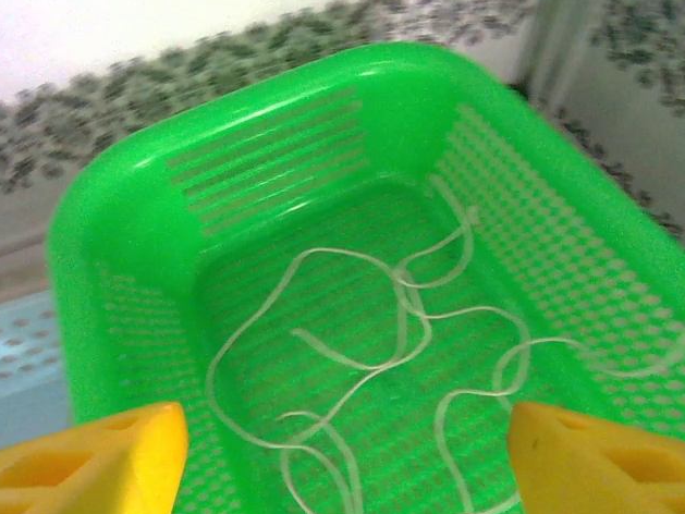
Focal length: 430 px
If you measured straight from the surface at (410, 243) to the surface at (344, 90) with a ruler, what would you get? Measure in centimeters. around 11.2 centimeters
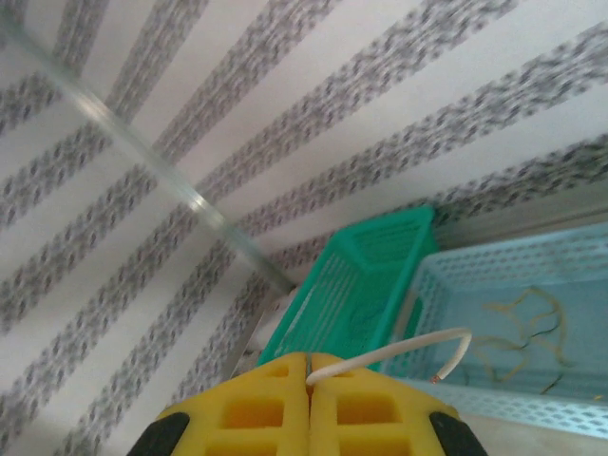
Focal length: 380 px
If you measured straight from the surface at (153, 205) to the surface at (31, 64) with a ruler, what would you get? Measure in centimeters. around 38.3 centimeters
